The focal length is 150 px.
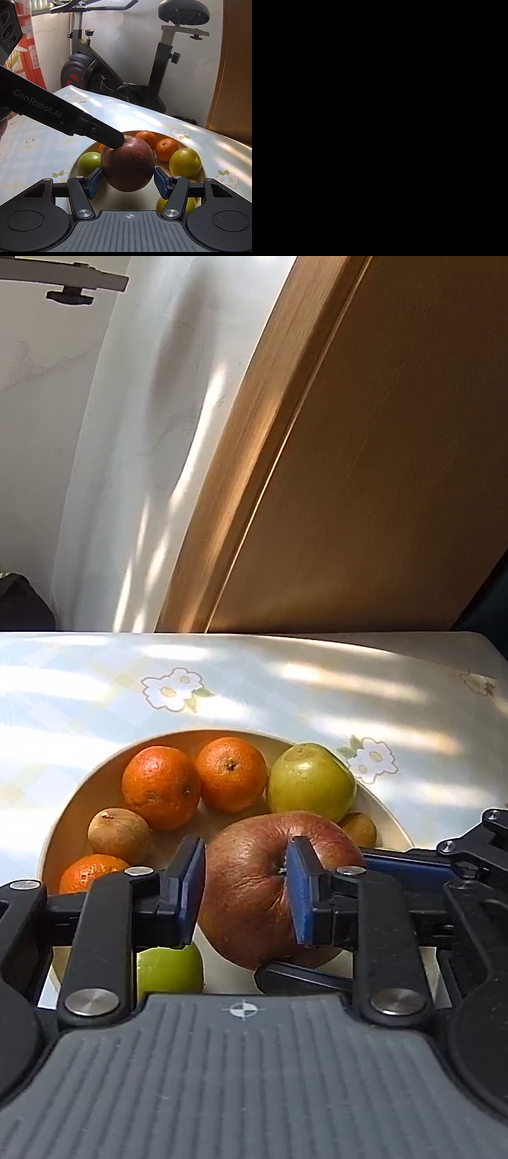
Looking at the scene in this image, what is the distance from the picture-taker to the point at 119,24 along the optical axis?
2.913ft

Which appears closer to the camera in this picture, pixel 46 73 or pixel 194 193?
pixel 194 193

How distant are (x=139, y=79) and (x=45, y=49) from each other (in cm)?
82.1

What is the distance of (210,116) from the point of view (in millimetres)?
319

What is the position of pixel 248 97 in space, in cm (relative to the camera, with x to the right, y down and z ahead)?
(26.1, -6.7, 23.0)

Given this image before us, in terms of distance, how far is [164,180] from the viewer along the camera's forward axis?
101 mm

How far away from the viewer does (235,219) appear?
3.9cm

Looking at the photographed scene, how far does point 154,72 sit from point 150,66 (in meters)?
0.335

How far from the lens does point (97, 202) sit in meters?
0.183

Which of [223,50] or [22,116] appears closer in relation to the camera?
[223,50]

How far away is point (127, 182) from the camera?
124 millimetres

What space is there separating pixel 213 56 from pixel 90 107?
2.491 feet

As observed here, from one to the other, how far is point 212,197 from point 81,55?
0.997 meters

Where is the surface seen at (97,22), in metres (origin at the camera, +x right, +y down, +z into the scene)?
(-0.235, -0.831, 0.955)

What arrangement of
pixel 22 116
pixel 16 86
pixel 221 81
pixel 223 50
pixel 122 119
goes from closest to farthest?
pixel 16 86 → pixel 223 50 → pixel 221 81 → pixel 122 119 → pixel 22 116

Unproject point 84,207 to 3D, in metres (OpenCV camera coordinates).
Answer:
(-0.020, 0.038, 0.061)

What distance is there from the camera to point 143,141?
0.140 m

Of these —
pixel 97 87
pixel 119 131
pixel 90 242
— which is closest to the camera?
pixel 90 242

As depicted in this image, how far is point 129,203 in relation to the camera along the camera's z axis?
0.588 feet

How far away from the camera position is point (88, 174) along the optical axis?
192 millimetres

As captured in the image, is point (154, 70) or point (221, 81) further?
point (154, 70)

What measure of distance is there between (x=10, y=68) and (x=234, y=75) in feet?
3.016

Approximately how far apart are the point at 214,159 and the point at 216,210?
0.220 metres
